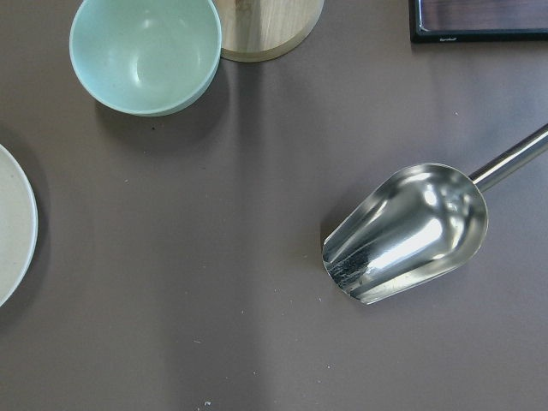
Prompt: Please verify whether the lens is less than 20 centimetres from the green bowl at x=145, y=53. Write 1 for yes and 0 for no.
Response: 0

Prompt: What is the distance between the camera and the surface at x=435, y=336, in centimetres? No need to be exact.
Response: 37 centimetres

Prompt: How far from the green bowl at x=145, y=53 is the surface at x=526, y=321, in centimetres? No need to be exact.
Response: 45 centimetres

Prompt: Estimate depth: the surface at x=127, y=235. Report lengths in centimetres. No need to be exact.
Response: 39 centimetres

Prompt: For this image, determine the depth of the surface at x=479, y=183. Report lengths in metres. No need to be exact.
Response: 0.34 metres

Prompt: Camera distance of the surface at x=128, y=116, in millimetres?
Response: 396 millimetres

